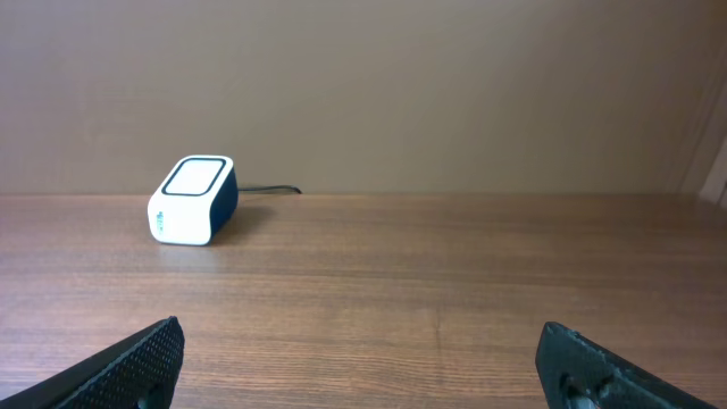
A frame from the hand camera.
How far is point <133, 125> from where the picture was taken?
A. 6.6 inches B. 45.4 inches C. 23.9 inches D. 12.5 inches
C
Can you tell how far point <598, 58> is from the camera?
A. 54.4 inches B. 21.1 inches C. 33.8 inches
B
Please report the distance between the lens and point <275, 189>.
A. 15.8 inches B. 25.5 inches
B
